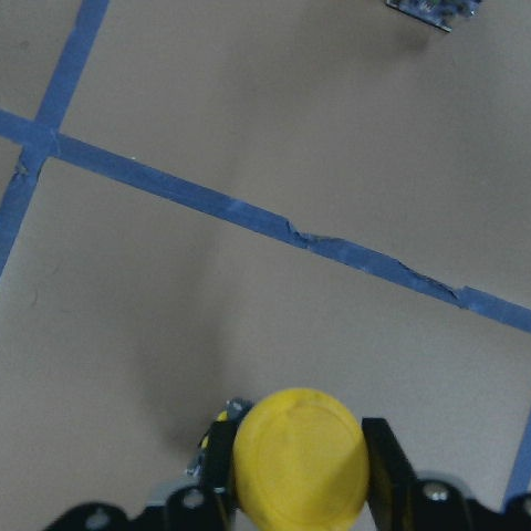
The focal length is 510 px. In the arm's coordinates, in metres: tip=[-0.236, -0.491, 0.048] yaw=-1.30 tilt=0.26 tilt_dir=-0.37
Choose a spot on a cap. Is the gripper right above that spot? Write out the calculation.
Cap: pixel (300, 471)
Where the gripper would land: (298, 452)
Error right in the image ≈ -0.005 m
Error up in the image ≈ 0.001 m
Image right, in the arm's axes = (cos(yaw), sin(yaw)) = (cos(-1.30), sin(-1.30)) = (0.267, -0.964)
Image up, in the arm's axes = (-sin(yaw), cos(yaw)) = (0.964, 0.267)
Move = error right · image right + error up · image up = -0.005 · (0.267, -0.964) + 0.001 · (0.964, 0.267) = (0.000, 0.005) m
Target = tip + move = (-0.236, -0.491) + (0.000, 0.005) = (-0.236, -0.486) m
Distance to move = √(0.000² + 0.005²) = 0.005 m
Lined up (within 0.02 m)? 0.005 < 0.02, so yes
